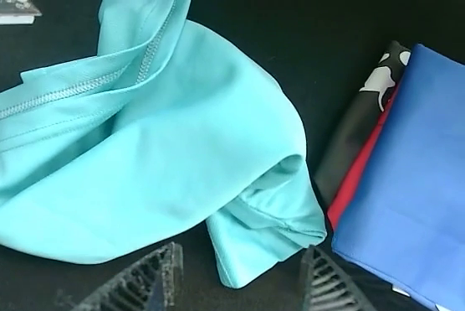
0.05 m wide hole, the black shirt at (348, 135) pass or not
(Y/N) Y.
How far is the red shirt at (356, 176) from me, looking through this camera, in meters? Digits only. 0.266
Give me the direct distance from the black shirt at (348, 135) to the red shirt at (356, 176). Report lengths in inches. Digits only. 1.4
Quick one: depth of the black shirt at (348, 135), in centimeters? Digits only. 28.3
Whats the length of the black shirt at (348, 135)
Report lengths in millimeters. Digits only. 129
